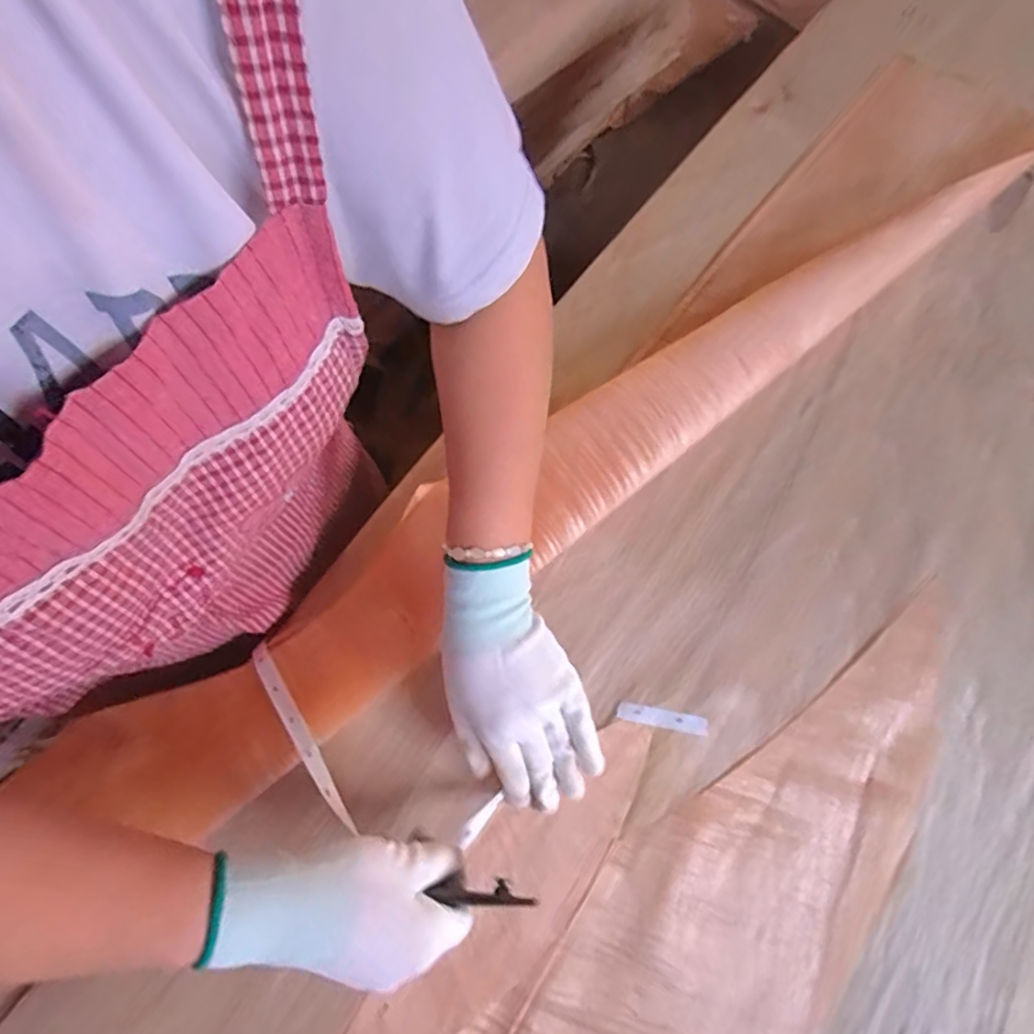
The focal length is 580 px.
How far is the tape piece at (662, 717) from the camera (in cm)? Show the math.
Edges: (616, 709), (708, 728)
Real span ~ 7.3 cm
Apparent span = sqrt((708 - 616)**2 + (728 - 709)**2) = 94 px
Depth = focal length * real span / apparent span = 580 * 7.3 / 94 = 45.0 cm
